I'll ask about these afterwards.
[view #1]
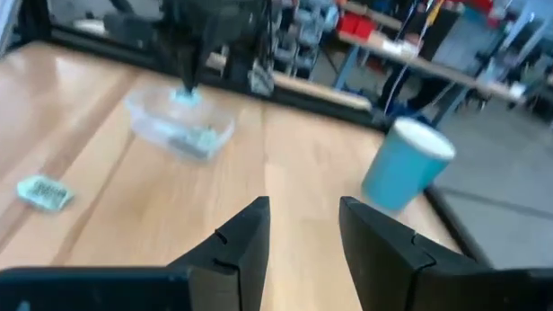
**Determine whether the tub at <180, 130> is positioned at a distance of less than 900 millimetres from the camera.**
Yes

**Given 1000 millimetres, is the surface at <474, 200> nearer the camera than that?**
No

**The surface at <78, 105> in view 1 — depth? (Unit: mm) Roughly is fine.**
Looking through the camera, the surface at <78, 105> in view 1 is about 416 millimetres away.

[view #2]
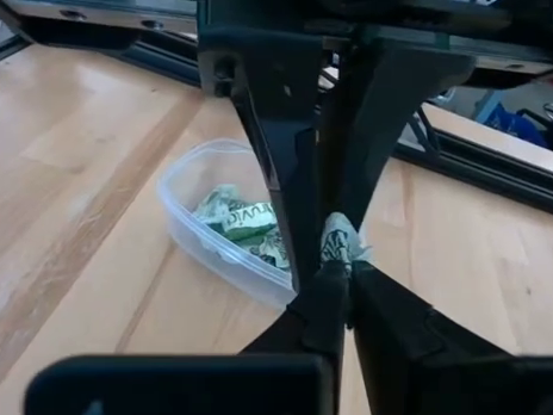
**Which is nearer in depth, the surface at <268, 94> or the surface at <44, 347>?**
Of the surface at <268, 94> and the surface at <44, 347>, the camera is closer to the surface at <268, 94>.

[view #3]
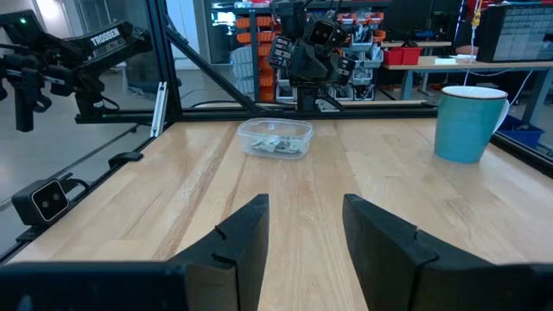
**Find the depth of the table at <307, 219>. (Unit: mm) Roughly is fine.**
The picture puts the table at <307, 219> at a depth of 361 millimetres.

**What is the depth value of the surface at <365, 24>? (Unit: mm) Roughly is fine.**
The distance from the camera to the surface at <365, 24> is 2052 millimetres.

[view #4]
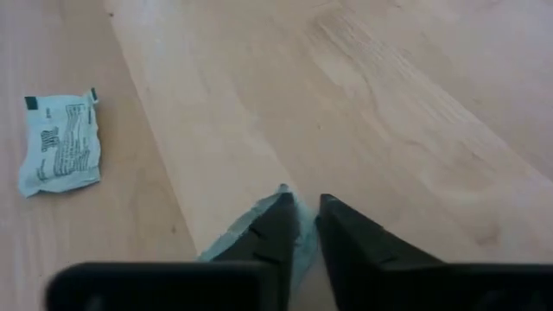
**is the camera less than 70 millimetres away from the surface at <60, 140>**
No

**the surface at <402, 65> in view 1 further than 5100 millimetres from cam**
No

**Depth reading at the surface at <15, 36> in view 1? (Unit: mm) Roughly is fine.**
The camera is separated from the surface at <15, 36> in view 1 by 500 millimetres.

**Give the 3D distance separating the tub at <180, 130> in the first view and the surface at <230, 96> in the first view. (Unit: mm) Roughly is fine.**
Taking depth into account, the tub at <180, 130> in the first view and the surface at <230, 96> in the first view are 223 millimetres apart.

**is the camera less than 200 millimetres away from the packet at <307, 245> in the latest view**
Yes

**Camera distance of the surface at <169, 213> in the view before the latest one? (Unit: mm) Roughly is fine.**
The camera depth at the surface at <169, 213> in the view before the latest one is 378 millimetres.

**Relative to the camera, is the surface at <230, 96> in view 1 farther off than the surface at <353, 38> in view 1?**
No

